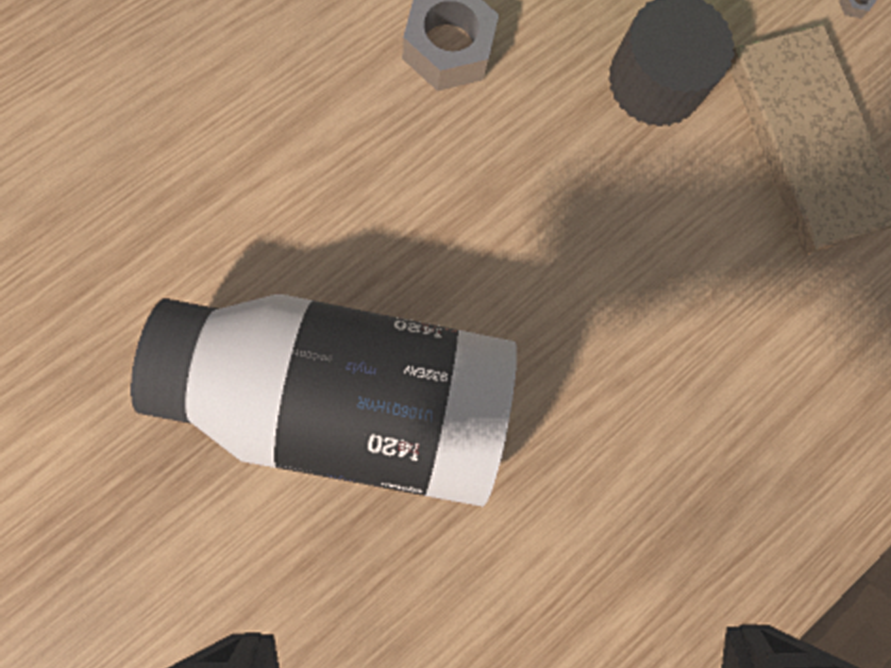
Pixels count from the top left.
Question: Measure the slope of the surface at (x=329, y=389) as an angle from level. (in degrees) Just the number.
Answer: 5

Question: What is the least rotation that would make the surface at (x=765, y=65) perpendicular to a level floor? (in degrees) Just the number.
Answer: 90

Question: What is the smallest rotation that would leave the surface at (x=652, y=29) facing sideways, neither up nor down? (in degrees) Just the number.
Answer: 90

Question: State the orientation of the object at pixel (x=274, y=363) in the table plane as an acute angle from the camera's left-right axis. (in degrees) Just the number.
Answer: 11

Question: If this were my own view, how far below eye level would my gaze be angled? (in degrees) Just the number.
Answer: 79

